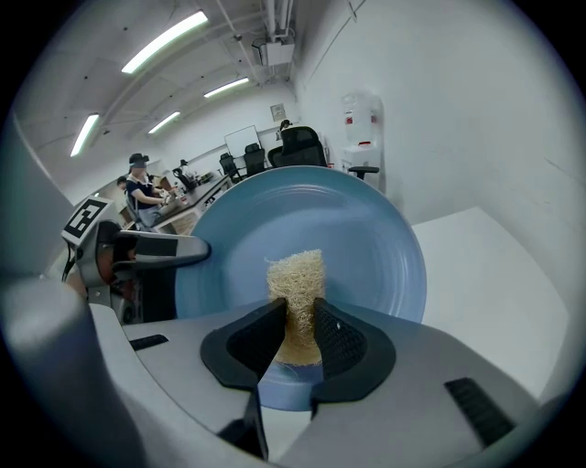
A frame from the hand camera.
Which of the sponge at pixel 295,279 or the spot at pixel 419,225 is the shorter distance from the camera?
The sponge at pixel 295,279
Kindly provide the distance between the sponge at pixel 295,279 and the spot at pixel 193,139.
589.0 centimeters
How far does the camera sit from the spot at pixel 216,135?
360.3 centimeters
